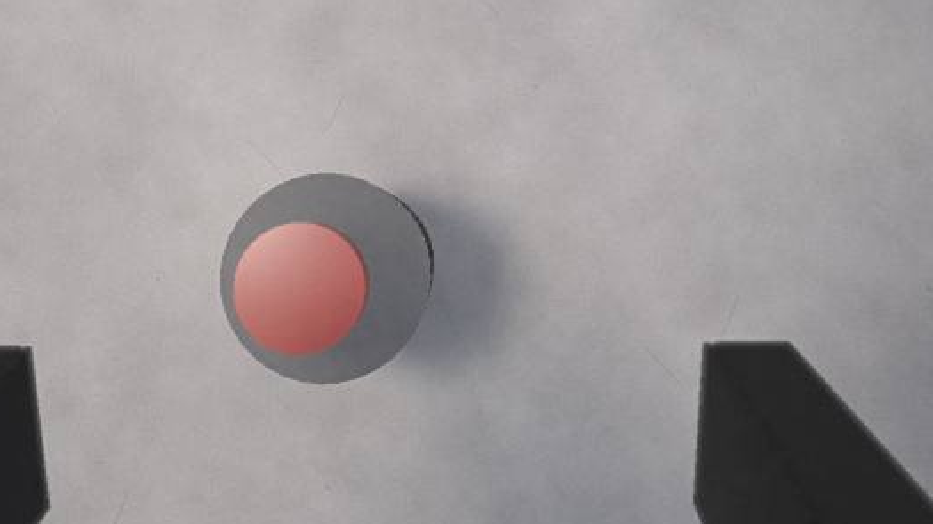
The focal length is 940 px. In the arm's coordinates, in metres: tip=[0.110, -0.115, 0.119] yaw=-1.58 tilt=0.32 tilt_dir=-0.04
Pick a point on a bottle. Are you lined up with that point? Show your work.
Bottle: pixel (326, 277)
Spot straight below the gripper: (412, 312)
Offset right in the picture ≈ -0.018 m
Offset up in the picture ≈ 0.012 m
Picture right, in the arm's axes = (cos(yaw), sin(yaw)) = (cos(-1.58), sin(-1.58)) = (-0.009, -1.000)
Picture up, in the arm's axes = (-sin(yaw), cos(yaw)) = (1.000, -0.009)
Move = offset right · picture right + offset up · picture up = -0.018 · (-0.009, -1.000) + 0.012 · (1.000, -0.009) = (0.012, 0.018) m
Target = tip + move = (0.110, -0.115) + (0.012, 0.018) = (0.122, -0.097) m
Length of the move = √(0.012² + 0.018²) = 0.022 m
Lined up (within 0.02 m)? 0.022 ≥ 0.02, so no
